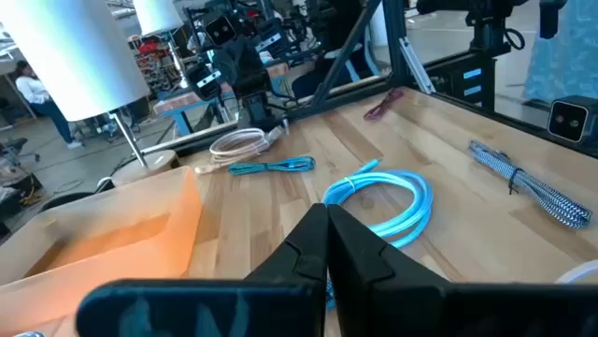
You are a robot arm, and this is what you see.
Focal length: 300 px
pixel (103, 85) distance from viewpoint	526mm
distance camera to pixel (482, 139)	441mm
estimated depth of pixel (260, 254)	356mm
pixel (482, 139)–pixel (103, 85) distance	629mm
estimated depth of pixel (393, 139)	522mm
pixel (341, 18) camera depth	1879mm
